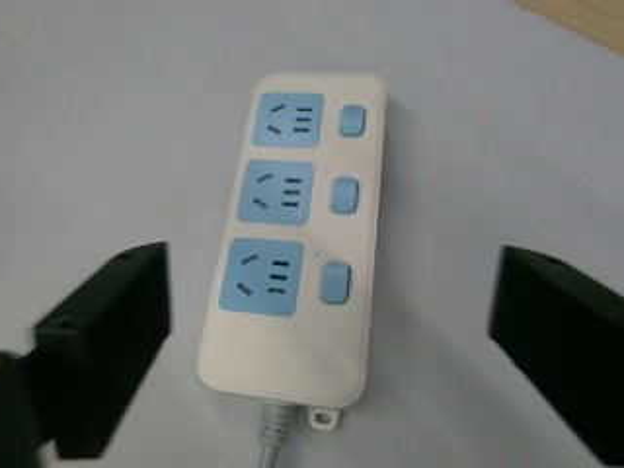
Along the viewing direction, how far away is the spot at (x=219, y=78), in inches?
10.7 in.
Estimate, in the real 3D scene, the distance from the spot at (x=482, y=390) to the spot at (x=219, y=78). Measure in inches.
Somewhere around 9.1 in.
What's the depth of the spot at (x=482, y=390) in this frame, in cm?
Close to 18.7 cm.
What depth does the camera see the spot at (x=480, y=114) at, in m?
The camera is 0.242 m from the spot at (x=480, y=114).
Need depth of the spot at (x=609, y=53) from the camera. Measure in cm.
Roughly 24.7 cm.
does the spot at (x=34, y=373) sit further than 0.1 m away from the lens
no
